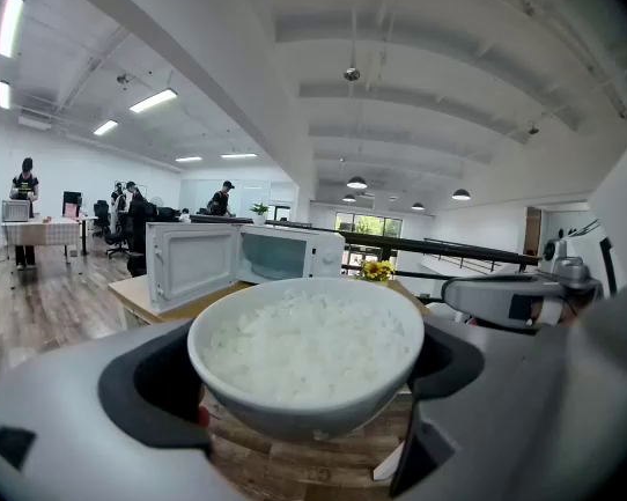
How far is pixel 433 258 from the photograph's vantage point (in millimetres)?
6228

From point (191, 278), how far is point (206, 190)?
5497mm

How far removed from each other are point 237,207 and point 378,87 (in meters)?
4.824

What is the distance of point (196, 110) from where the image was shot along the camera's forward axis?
2.501 meters

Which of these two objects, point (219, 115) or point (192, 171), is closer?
point (219, 115)

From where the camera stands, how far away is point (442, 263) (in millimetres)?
5914

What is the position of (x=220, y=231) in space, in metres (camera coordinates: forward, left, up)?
(0.577, 0.336, 0.063)

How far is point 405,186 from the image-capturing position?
5.620 metres

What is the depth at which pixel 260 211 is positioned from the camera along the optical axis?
75.9cm

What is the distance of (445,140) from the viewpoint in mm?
3483

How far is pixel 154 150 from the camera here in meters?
3.478

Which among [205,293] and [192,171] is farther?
[192,171]

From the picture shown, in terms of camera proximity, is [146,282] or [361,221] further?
[361,221]

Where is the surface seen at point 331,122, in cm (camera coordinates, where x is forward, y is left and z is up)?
(361.1, -48.0, 312.0)

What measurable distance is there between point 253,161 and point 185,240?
5.238 m

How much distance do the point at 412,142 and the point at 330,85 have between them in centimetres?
266.2

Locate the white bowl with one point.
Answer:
(307,350)

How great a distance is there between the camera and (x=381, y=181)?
223.89 inches
